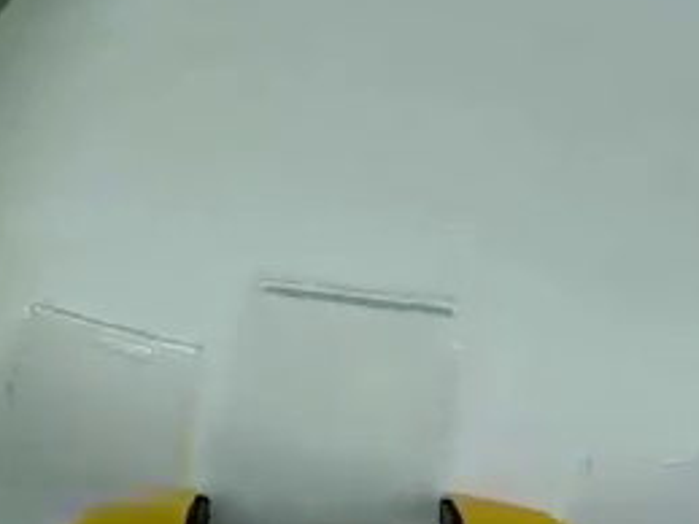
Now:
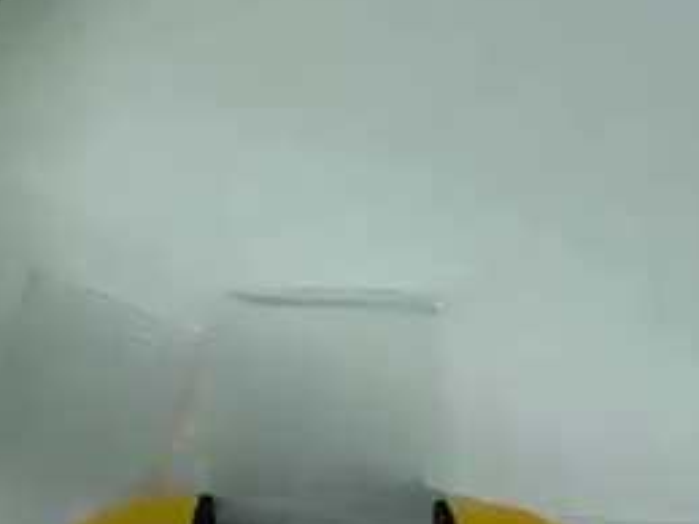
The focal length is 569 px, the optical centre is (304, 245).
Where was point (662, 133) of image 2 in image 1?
[603, 89]
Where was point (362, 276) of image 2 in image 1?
[344, 264]
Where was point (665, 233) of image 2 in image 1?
[625, 177]
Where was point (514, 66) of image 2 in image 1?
[451, 53]
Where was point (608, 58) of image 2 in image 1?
[538, 31]
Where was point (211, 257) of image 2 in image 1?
[197, 270]
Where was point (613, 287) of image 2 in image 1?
[587, 235]
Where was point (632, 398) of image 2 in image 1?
[630, 336]
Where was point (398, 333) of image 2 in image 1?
[387, 312]
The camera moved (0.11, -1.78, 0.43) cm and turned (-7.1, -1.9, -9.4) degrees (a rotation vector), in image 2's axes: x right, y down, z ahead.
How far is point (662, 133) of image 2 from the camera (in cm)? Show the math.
Match in image 1: (603, 89)
Lens distortion: too large to triangulate
Estimated depth ≈ 13.8 cm
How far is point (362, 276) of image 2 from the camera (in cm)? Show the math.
Match in image 1: (344, 264)
Lens distortion: small
With the camera's turn undone = (344, 264) rotated by (7.1, 1.9, 9.4) degrees = (365, 201)
Shift in y = 201 - 276 = -75 px
Pixels from centre = 201 - 245 = -44 px
Depth = (focal length · move down - pixels from centre · move ahead) / shift = (569 · (-1.78) - (-44) · 0.43) / (-75) = (-1012.82 - (-18.92)) / (-75) = -993.9 / (-75) = 13.3 cm
